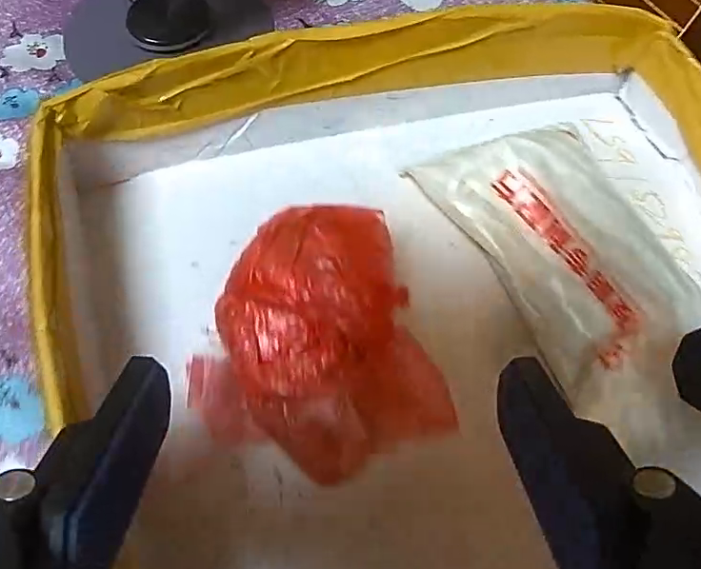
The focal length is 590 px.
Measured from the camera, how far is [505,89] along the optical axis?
0.202 metres

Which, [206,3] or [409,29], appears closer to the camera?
[409,29]

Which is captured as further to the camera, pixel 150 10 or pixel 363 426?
pixel 150 10

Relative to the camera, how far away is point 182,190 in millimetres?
175

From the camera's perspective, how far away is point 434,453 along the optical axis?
0.160 meters

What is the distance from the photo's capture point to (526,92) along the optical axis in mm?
206

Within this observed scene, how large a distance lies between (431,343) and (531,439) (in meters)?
0.076

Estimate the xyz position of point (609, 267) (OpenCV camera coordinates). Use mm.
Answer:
(73, -3, 155)

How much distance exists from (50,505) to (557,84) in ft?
0.702

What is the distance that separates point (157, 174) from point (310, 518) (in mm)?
112

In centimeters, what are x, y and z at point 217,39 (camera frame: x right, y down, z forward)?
(-5.0, -9.2, 20.3)

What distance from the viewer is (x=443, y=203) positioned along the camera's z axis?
18.0 centimetres

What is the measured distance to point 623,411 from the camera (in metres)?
0.146

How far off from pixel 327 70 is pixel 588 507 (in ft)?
0.464

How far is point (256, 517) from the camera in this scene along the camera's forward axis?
5.73 inches

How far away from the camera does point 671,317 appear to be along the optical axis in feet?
0.477

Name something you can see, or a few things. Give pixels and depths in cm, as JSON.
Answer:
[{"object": "round stand", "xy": [170, 17], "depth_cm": 19.9}, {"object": "crumpled red plastic bag", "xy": [319, 333], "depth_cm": 13.4}]

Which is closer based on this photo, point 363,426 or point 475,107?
point 363,426
